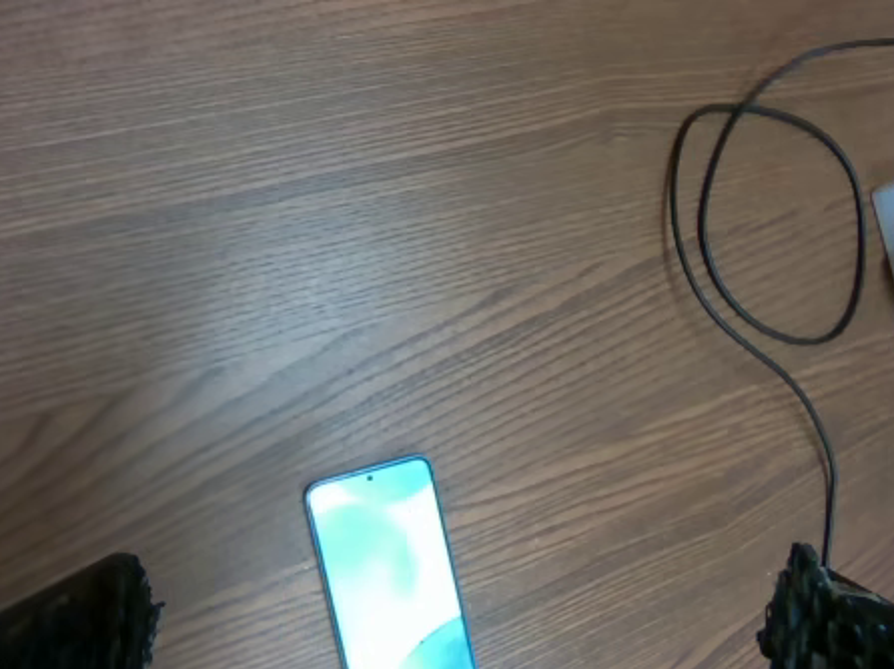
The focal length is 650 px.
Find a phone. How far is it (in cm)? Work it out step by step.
Position in the image: (371, 507)
Edges: (332, 610), (453, 582)
Size in the image = sqrt((453 - 332)**2 + (610 - 582)**2) = 124 px
Real size ~ 7.2 cm
Depth = focal length * real size / size in the image = 650 * 7.2 / 124 = 37.7 cm
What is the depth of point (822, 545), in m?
0.515
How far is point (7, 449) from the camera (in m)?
0.320
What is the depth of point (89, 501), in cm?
33.2
